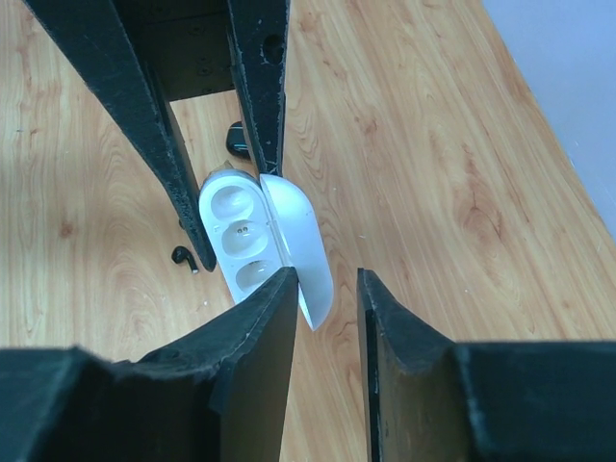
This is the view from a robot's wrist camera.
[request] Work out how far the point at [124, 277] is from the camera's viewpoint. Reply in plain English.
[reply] The point at [124, 277] sits about 16.6 inches away.
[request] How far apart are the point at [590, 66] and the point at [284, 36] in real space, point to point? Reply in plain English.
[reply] About 18.8 inches.
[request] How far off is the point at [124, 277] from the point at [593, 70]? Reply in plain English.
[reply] I'd say 22.0 inches.
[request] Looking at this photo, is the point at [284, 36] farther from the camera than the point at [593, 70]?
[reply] no
